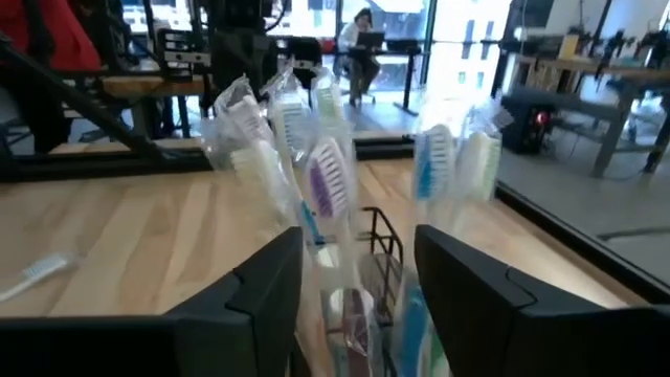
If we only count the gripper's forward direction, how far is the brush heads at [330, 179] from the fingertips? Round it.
1 inch

